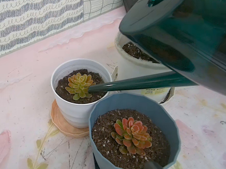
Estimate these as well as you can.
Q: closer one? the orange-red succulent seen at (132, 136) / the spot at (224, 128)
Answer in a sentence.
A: That would be the orange-red succulent seen at (132, 136).
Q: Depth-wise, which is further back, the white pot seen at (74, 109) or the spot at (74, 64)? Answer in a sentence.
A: My answer is the spot at (74, 64).
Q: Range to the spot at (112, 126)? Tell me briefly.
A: Close to 12.9 inches.
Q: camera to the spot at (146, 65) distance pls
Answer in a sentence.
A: The camera is 14.9 inches from the spot at (146, 65).
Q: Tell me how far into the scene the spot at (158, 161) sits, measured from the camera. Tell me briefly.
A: 11.8 inches from the camera.
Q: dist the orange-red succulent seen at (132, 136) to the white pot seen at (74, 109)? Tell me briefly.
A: Around 4.3 inches, point to point.
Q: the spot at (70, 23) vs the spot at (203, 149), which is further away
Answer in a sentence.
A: That would be the spot at (70, 23).
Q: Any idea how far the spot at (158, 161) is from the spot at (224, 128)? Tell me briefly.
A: About 9.5 inches apart.
